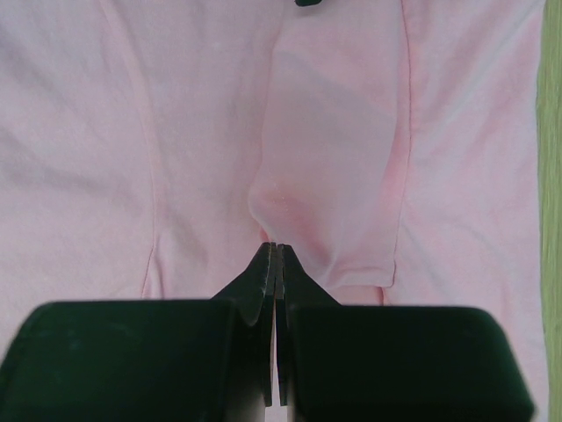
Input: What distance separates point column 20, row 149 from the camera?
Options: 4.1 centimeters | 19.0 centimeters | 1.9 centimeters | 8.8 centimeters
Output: 19.0 centimeters
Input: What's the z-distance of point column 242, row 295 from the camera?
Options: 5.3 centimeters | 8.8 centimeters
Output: 8.8 centimeters
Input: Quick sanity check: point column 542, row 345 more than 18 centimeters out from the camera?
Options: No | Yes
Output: Yes
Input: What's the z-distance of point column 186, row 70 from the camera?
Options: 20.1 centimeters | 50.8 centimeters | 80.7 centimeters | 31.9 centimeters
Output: 20.1 centimeters
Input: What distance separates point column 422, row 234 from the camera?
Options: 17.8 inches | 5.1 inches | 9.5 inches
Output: 9.5 inches
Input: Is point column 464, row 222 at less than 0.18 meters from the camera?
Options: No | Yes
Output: No
